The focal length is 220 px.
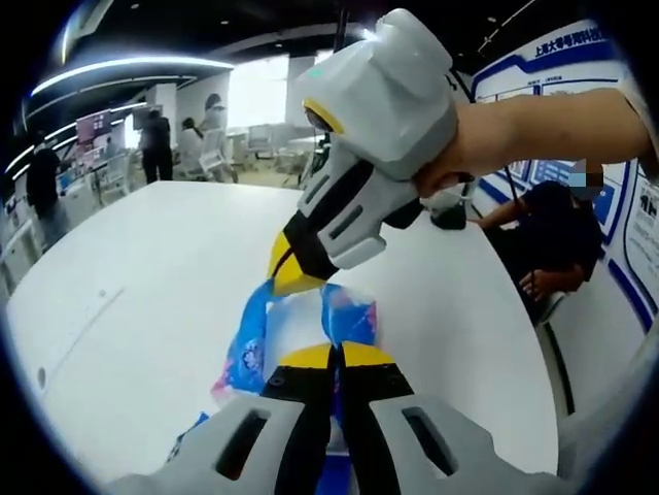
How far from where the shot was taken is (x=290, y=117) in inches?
157.34

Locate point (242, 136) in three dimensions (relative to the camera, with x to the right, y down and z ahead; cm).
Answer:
(-192.8, -220.5, 371.3)

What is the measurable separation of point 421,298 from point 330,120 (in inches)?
8.83

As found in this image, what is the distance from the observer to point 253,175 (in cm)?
340.8

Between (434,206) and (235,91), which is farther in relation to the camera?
(235,91)

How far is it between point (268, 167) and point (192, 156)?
177.3 cm

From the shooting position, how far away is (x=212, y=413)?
0.364ft

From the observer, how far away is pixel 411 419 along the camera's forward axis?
0.168 ft

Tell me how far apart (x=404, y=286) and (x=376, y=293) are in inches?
1.61

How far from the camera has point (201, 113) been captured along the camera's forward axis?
3.932 m

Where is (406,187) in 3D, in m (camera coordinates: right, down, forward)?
(0.036, -0.031, 0.108)

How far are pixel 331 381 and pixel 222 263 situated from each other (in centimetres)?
24.9

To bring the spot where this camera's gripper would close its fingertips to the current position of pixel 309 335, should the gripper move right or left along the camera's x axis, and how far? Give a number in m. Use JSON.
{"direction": "left", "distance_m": 0.024}

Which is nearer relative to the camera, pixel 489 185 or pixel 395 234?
pixel 395 234

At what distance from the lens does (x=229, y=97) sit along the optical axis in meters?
3.867

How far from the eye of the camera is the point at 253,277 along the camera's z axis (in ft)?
0.839

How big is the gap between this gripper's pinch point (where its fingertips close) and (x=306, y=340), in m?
0.078

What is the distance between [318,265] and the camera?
0.138m

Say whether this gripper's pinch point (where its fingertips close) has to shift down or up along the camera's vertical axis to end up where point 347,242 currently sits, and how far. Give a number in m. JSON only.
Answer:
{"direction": "up", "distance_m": 0.052}

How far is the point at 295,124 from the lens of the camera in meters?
3.998

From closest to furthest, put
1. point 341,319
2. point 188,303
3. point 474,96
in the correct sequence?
point 341,319 < point 188,303 < point 474,96

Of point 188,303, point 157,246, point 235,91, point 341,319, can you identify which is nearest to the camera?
point 341,319

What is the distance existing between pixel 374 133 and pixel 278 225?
0.315m

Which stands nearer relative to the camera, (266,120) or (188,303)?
(188,303)

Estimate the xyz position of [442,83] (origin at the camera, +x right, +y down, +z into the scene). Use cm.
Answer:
(4.8, -7.5, 7.1)

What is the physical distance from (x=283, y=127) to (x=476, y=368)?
464.8 cm

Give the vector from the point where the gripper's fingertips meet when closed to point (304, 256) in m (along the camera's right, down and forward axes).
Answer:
(-0.020, -0.043, 0.020)
